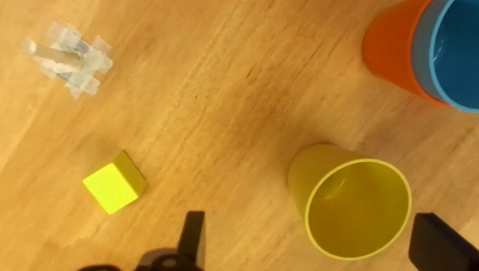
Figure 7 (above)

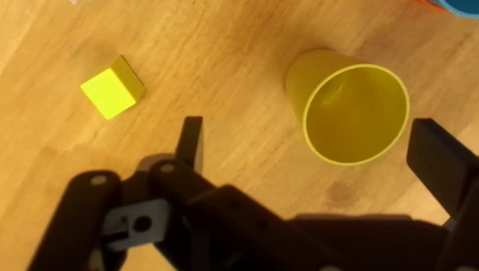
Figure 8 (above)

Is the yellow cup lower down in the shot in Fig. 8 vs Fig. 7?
no
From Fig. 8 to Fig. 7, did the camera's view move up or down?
up
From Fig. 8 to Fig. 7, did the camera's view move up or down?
up
